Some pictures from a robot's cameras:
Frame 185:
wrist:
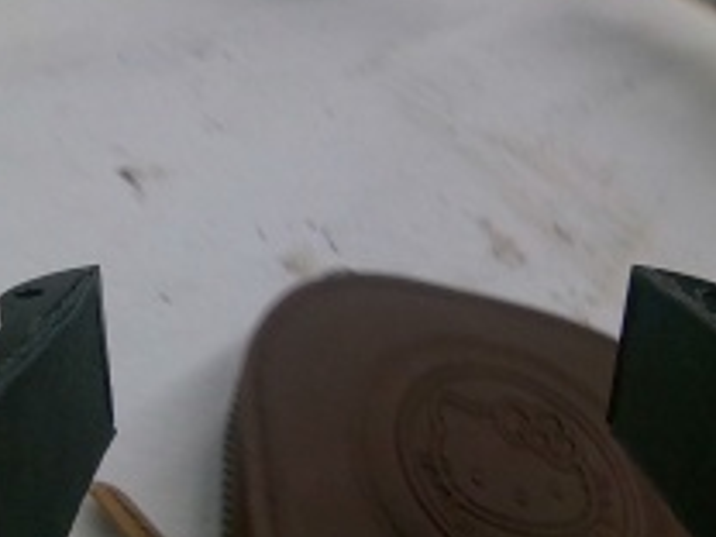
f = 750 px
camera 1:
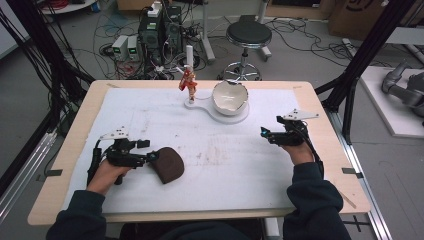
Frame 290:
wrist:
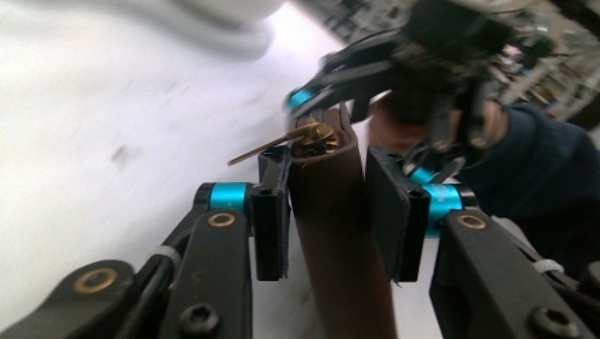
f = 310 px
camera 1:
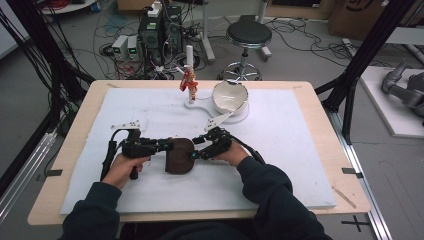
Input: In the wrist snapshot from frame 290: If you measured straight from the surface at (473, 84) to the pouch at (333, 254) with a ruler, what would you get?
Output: ~15.4 centimetres
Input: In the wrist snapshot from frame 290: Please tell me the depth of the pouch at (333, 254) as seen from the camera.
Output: Depth: 10.6 centimetres.
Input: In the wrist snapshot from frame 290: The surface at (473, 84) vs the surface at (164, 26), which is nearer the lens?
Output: The surface at (473, 84) is closer to the camera.
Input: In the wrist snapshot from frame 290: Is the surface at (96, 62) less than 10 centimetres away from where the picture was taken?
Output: Nope.
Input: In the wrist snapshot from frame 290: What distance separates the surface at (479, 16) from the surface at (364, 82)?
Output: roughly 7.1 centimetres
